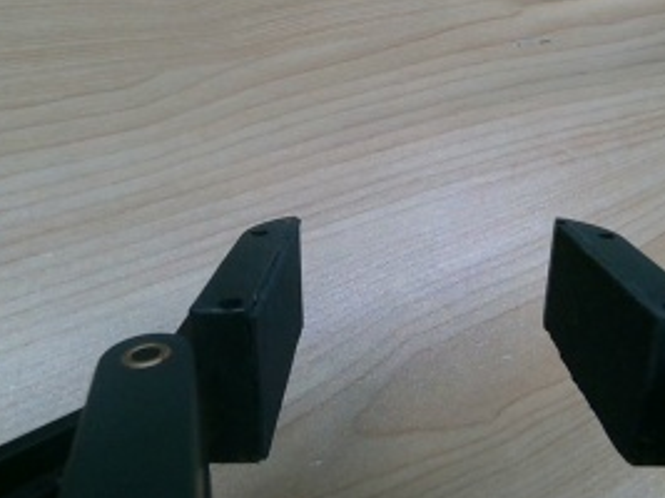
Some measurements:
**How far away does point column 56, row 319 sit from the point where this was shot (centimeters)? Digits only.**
13.2

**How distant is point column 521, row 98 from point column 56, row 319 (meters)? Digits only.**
0.167

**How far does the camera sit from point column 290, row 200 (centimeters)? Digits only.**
15.8

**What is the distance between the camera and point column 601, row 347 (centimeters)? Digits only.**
8.0

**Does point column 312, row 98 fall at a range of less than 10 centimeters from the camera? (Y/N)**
N

